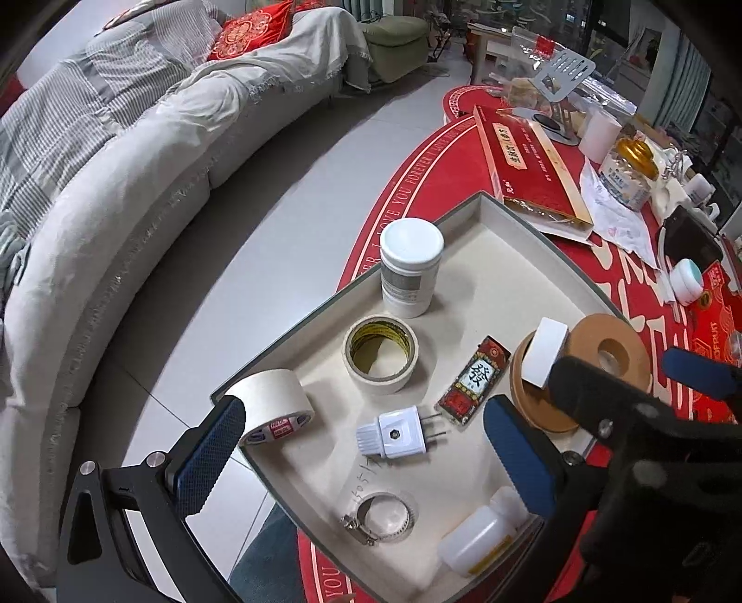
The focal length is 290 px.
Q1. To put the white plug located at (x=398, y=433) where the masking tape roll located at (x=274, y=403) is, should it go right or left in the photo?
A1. left

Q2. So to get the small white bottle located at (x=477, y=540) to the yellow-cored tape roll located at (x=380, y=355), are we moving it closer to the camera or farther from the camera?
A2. farther

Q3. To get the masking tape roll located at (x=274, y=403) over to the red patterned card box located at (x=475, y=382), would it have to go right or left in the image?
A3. right

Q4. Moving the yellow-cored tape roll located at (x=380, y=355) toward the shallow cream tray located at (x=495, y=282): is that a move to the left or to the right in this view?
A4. right

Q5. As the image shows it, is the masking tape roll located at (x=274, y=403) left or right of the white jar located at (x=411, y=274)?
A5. left

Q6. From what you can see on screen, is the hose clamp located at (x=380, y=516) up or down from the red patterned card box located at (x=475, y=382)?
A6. down

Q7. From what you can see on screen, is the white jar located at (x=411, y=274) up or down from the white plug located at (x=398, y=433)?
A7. up

